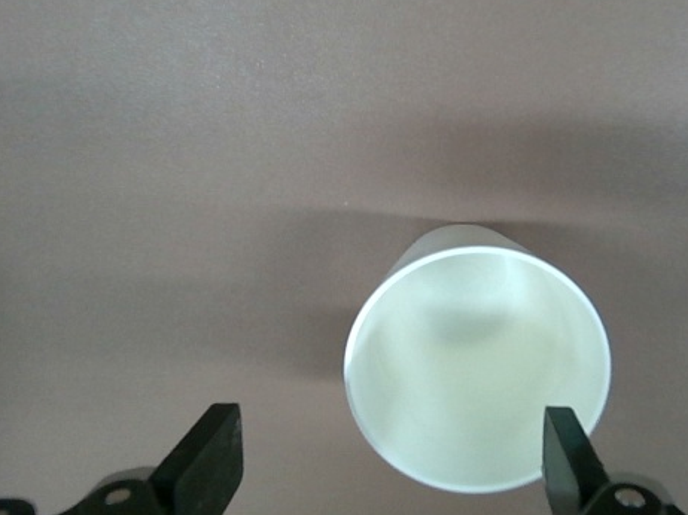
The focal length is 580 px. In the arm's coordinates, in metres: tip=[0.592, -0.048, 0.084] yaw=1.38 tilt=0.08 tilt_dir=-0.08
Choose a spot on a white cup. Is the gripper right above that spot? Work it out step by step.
White cup: pixel (477, 337)
Going straight down, the gripper lands at: (394, 415)
Error right in the picture ≈ 0.032 m
Error up in the picture ≈ 0.000 m
Picture right, in the arm's axes = (cos(yaw), sin(yaw)) = (cos(1.38), sin(1.38)) = (0.190, 0.982)
Picture up, in the arm's axes = (-sin(yaw), cos(yaw)) = (-0.982, 0.190)
Move = error right × picture right + error up × picture up = 0.032 × (0.190, 0.982) + 0.000 × (-0.982, 0.190) = (0.006, 0.031) m
Target = tip + move = (0.592, -0.048) + (0.006, 0.031) = (0.598, -0.017) m
Length of the move = √(0.006² + 0.031²) = 0.032 m
Lined up (within 0.02 m)? 0.032 ≥ 0.02, so no
